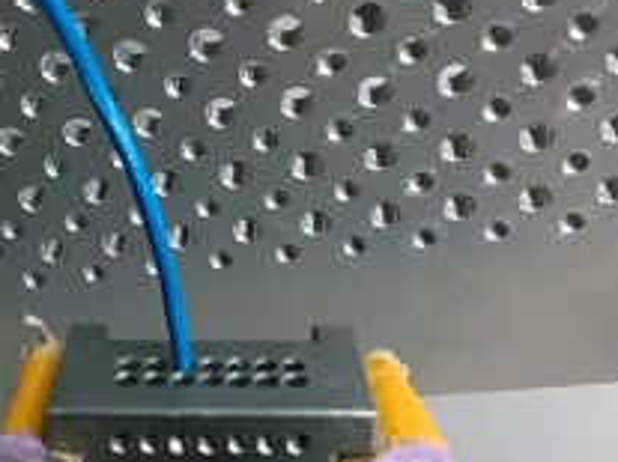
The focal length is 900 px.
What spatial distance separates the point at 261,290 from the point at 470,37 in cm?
9.9

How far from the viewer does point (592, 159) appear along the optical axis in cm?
25.1

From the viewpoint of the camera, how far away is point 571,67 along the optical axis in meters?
0.234

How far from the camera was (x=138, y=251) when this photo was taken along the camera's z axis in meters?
0.266

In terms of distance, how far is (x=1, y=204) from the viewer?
0.836 ft

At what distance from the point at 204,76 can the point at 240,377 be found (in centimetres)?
12.2

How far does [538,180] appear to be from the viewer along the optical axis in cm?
25.5

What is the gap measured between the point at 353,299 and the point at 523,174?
0.063 metres

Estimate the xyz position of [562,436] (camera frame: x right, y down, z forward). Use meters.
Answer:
(0.087, 0.072, 0.325)

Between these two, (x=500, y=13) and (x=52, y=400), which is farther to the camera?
(x=500, y=13)

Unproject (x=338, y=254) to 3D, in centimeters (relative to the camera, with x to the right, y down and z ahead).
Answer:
(0.9, 0.7, 27.0)

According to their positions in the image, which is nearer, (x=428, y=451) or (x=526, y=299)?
(x=428, y=451)

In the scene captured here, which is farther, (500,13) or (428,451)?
(500,13)

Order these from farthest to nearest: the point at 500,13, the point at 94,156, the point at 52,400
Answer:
the point at 94,156, the point at 500,13, the point at 52,400

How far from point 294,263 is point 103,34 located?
9.0 cm

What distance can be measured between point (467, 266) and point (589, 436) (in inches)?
3.68

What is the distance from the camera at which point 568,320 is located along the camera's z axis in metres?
0.287

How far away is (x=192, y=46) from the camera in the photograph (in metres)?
0.228

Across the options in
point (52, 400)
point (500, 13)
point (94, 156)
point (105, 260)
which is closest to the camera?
point (52, 400)

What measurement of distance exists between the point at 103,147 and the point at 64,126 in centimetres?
1.2

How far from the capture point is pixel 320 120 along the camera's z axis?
0.241 m

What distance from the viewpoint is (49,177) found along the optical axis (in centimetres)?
24.9

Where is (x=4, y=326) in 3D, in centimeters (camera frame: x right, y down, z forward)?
(-10.0, 3.1, 28.6)
